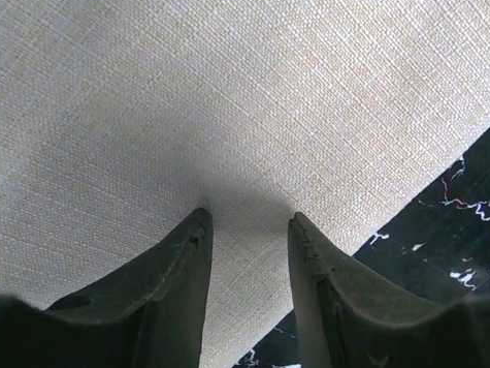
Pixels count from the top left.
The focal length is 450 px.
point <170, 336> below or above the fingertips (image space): below
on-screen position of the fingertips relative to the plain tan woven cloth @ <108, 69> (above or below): below
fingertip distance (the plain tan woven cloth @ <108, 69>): 6.7 cm
